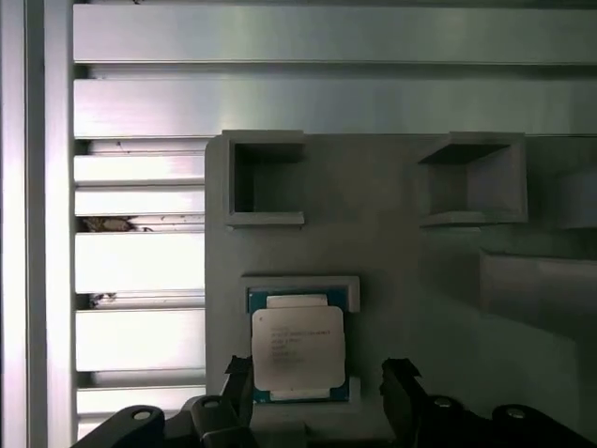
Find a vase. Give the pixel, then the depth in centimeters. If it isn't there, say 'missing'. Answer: missing
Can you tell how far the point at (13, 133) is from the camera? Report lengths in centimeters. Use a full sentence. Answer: The depth of the point at (13, 133) is 18.8 cm.
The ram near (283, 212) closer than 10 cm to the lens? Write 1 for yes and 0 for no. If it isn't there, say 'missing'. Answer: missing
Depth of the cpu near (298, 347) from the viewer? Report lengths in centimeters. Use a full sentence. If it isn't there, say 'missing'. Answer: In this image, the depth of the cpu near (298, 347) is roughly 17.2 cm.
